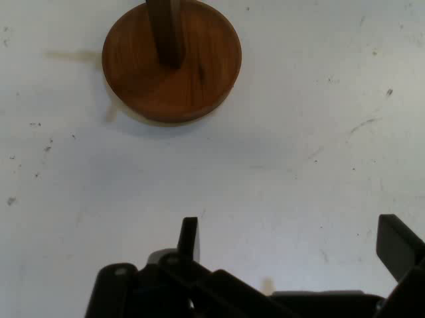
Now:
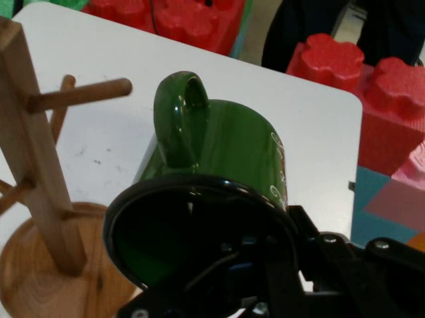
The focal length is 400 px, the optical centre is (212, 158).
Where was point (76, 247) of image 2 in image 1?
[178, 25]
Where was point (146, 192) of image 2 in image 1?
moved
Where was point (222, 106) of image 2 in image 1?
out of view
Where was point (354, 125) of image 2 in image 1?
out of view
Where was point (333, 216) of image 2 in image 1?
out of view
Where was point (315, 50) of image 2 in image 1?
out of view
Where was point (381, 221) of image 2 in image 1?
out of view
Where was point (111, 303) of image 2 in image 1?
[216, 87]
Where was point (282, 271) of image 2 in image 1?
on the gripper
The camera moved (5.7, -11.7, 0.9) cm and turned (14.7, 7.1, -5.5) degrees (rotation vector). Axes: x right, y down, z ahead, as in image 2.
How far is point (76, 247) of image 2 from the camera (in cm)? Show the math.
Match in image 1: (178, 25)
Lens distortion: small
Without the rotation = (178, 25) rotated by (-14.7, -7.1, 5.5) degrees = (138, 126)
Parallax in y = 126 - 247 = -121 px
Pixels from centre = 126 - 158 = -32 px
Depth = (focal length × move down - pixels from centre × move ahead) / parallax = (400 × (-11.7) - (-32) × 0.9) / (-121) = (-4680 - (-28.8)) / (-121) = -4651.2 / (-121) = 38.4 cm
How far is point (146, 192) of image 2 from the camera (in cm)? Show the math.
Match in image 1: it moved, so can't triangulate
Estimated depth ≈ 14.2 cm
